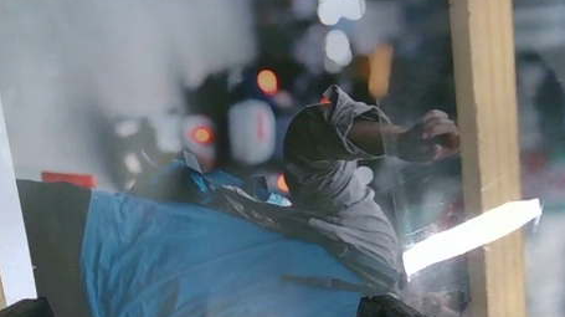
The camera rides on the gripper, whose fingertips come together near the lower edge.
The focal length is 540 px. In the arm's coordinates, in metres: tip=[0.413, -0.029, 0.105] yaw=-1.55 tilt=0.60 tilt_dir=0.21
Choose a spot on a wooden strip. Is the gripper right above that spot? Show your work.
Wooden strip: pixel (473, 44)
Spot straight below the gripper: (242, 227)
Gap right in the image ≈ 0.088 m
Gap up in the image ≈ 0.076 m
Image right, in the arm's axes = (cos(yaw), sin(yaw)) = (cos(-1.55), sin(-1.55)) = (0.021, -1.000)
Image up, in the arm's axes = (-sin(yaw), cos(yaw)) = (1.000, 0.021)
Move = gap right × image right + gap up × image up = 0.088 × (0.021, -1.000) + 0.076 × (1.000, 0.021) = (0.078, -0.086) m
Target = tip + move = (0.413, -0.029) + (0.078, -0.086) = (0.491, -0.115) m
Distance to move = √(0.078² + (-0.086)²) = 0.116 m
Lined up (within 0.02 m)? 0.116 ≥ 0.02, so no
